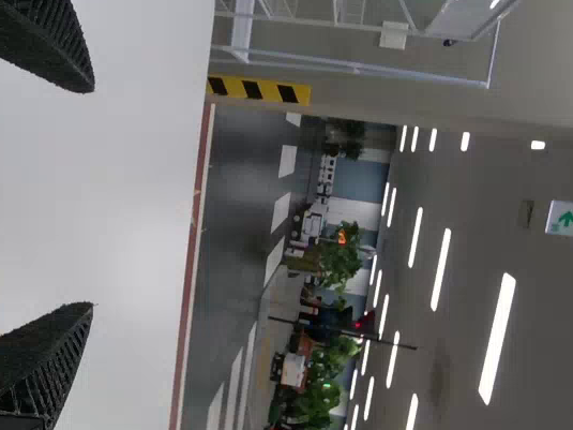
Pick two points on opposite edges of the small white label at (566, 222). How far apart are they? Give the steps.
Real span ≈ 22.2 cm
Endpoints: (565, 235), (569, 202)
Apparent span = √((569 − 565)² + (235 − 202)²) = 33 px
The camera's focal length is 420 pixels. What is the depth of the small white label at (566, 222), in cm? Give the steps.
Depth = focal length × real span ÷ apparent span = 420 × 22.2 ÷ 33 = 282.5 cm
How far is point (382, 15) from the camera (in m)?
2.023
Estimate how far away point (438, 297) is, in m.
6.141
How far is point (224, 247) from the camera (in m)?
4.118
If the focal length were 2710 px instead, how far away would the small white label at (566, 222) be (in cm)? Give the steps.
Depth = focal length × real span ÷ apparent span = 2710 × 22.2 ÷ 33 = 1823.1 cm
